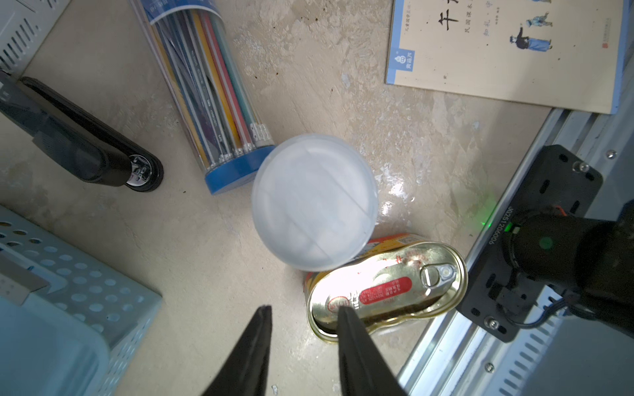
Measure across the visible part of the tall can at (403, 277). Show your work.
Actual span ≈ 14.5 cm
Opposite edges: (306, 303), (464, 262)
Span in the image = sqrt((464 - 306)^2 + (303 - 262)^2) = 163 px
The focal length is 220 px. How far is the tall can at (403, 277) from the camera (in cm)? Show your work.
Depth = focal length * actual span / span in the image = 220 * 14.5 / 163 = 19.6 cm
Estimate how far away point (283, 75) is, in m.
0.220
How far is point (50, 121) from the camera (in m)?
0.158
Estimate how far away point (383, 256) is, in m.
0.195
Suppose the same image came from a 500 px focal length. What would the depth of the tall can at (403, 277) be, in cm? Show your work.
Depth = focal length * actual span / span in the image = 500 * 14.5 / 163 = 44.5 cm
